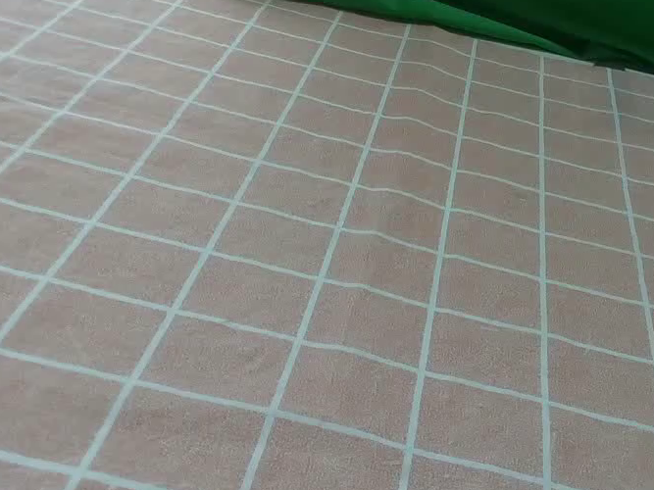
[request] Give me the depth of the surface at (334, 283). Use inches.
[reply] 15.3 inches, roughly.
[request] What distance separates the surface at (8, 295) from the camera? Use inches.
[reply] About 14.1 inches.
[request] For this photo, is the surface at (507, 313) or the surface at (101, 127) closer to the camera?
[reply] The surface at (507, 313), it seems.
